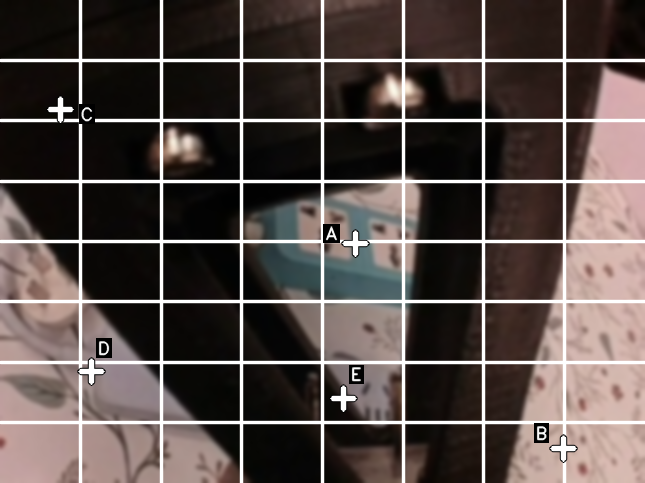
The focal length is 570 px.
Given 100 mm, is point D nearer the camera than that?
no
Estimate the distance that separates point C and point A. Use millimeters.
roughly 296 mm
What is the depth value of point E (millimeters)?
roughly 99 mm
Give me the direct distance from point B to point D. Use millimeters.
roughly 333 mm
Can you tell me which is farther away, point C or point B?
point B
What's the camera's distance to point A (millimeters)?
roughly 338 mm
